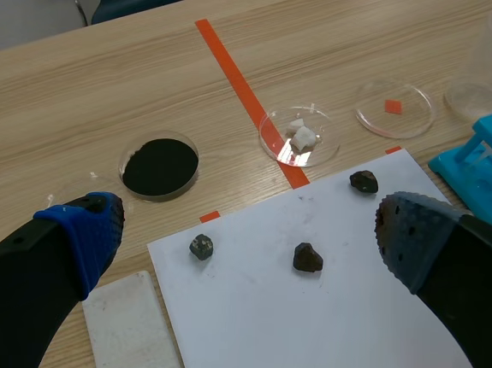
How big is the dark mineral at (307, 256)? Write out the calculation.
True size ≈ 2.4 cm
Opposite edges: (294, 255), (322, 259)
Apparent size = √((322 - 294)² + (259 - 255)²) = 28 px
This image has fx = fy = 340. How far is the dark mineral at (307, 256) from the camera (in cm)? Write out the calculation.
Depth = focal length · true size / apparent size = 340 · 2.4 / 28 = 29.1 cm
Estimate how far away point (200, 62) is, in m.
0.462
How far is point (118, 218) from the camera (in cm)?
11.0
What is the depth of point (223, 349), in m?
0.280
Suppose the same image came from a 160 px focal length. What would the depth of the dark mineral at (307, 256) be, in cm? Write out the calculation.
Depth = focal length · true size / apparent size = 160 · 2.4 / 28 = 13.7 cm
